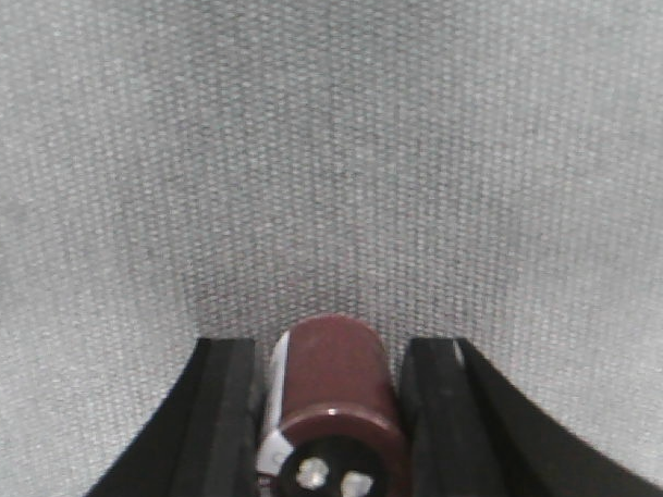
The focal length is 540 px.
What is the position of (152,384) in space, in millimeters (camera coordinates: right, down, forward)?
(-43, 33, 132)

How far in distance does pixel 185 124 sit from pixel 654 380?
128 millimetres

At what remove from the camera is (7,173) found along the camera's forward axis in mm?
117

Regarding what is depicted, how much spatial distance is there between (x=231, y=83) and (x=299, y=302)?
0.052 m

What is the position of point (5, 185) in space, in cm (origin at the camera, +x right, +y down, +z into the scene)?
(-7.1, -1.4, 11.7)

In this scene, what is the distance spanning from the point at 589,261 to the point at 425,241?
3.9 cm

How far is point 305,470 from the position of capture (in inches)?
3.67

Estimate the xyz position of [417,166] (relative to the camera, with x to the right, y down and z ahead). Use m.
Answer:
(0.019, -0.018, 0.119)

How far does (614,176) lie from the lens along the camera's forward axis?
12.0cm

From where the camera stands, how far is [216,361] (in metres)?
0.098

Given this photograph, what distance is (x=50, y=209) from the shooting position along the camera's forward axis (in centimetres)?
11.9

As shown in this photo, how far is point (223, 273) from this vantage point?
125 mm

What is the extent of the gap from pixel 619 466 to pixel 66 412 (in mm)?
120

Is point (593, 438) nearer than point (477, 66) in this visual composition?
No

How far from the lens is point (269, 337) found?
130mm

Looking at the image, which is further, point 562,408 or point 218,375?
point 562,408

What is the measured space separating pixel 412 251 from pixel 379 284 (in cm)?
1.1

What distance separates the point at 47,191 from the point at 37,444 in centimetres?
6.5

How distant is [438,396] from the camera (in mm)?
91

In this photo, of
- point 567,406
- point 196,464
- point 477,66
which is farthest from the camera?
point 567,406

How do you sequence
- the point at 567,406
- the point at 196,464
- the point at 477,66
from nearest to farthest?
the point at 196,464
the point at 477,66
the point at 567,406

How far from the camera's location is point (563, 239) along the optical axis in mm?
124

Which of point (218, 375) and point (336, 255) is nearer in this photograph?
point (218, 375)
